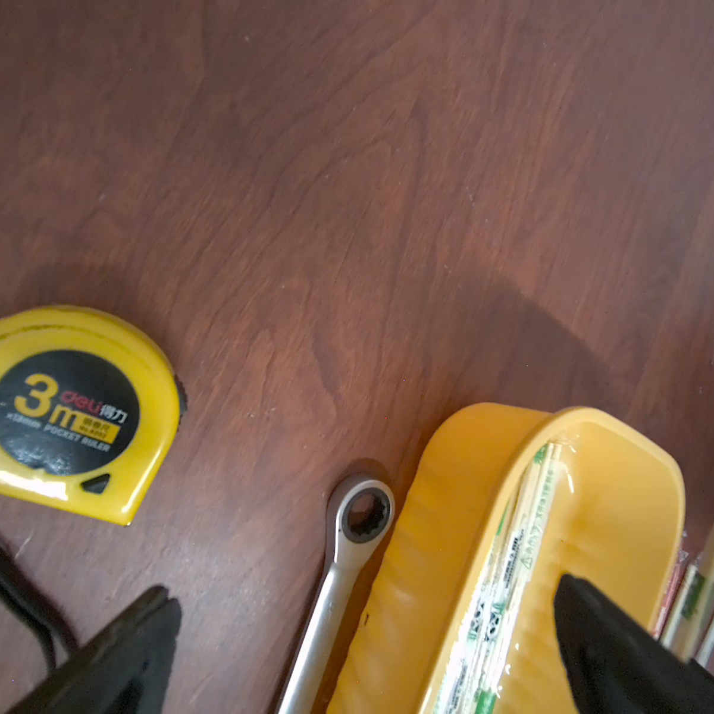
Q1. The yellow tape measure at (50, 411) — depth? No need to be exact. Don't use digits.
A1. One hundred eleven millimetres.

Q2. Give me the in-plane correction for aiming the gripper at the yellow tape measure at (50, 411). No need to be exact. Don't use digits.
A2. Left: ninety millimetres and up: twenty-six millimetres.

